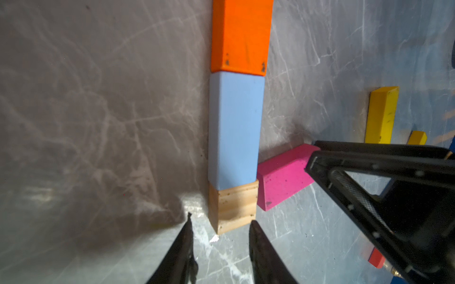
Prompt: how much distance between gripper fingers and the plain wood cube
Answer in mm. Return JSON.
Response: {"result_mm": 14}

Prompt: Give me the fingertip distance to the yellow block seen at column 381, row 115. Answer in mm. Return JSON.
Response: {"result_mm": 206}

Prompt: Robot, how far forward along the approach axis is the light blue block seen at column 236, row 127 from your fingertips? Answer in mm. Return JSON.
Response: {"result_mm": 19}

Prompt: to point at the light blue block seen at column 236, row 127 how must the gripper move in left right and up down
Answer in mm. Return JSON. Count right and down as positive.
Response: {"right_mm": 8, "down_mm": -54}

Prompt: How far must you still advance to be level with the orange block seen at column 241, row 36? Answer in mm. Return JSON.
Response: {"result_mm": 29}

Prompt: What planar nudge makes the fingers point straight at the orange block seen at column 241, row 36? Answer in mm. Return JSON. Use signs: + is right and down.
Response: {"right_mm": 9, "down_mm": -95}

